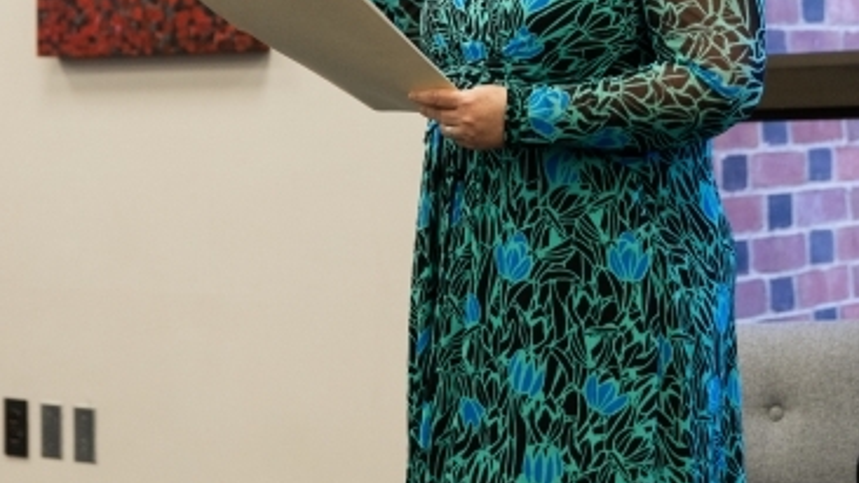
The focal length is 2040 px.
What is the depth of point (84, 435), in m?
4.297
